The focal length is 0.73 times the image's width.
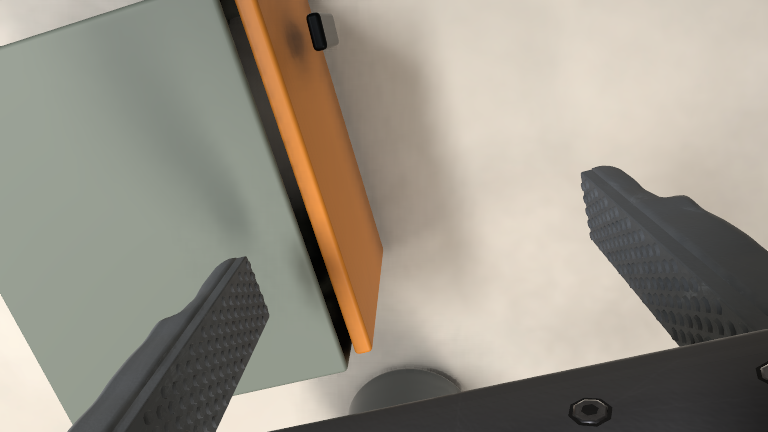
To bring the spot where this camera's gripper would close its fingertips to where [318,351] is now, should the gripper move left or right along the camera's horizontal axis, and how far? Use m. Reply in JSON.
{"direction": "left", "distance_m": 0.038}

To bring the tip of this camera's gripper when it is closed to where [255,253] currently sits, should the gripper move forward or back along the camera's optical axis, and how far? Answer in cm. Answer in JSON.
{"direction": "forward", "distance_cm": 3.6}

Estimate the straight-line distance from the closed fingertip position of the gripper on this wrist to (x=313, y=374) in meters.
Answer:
0.088

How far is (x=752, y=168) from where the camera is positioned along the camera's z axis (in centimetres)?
32.2

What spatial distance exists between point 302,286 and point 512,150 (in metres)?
0.160

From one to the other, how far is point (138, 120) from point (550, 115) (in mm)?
216

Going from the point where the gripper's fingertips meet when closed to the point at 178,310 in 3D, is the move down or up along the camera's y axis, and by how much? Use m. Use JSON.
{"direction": "down", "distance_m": 0.028}

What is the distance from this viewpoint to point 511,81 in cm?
31.2

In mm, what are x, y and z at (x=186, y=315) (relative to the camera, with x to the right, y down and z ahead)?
(-53, 27, 151)

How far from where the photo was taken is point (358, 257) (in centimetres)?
26.3

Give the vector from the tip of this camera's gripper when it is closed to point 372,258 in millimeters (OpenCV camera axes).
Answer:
(-17, 12, 115)

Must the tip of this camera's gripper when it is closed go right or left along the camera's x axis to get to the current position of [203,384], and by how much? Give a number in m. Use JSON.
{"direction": "left", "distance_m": 0.056}

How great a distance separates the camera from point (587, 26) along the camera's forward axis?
30.1cm

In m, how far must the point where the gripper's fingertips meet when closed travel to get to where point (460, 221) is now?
0.159

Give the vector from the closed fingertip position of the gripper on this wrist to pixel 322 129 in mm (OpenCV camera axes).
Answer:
(-38, -50, 70)

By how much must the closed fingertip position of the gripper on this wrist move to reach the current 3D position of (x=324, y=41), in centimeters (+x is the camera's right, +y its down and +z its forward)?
(-3.5, -8.1, 4.3)

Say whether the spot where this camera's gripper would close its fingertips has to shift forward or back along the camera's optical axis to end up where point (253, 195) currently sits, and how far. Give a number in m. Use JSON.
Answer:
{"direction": "forward", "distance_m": 0.028}

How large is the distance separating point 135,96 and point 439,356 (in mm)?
251

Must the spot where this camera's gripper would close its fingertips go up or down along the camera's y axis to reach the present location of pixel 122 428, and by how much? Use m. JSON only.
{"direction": "down", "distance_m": 0.031}

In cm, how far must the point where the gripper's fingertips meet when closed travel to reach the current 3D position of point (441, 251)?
16.4
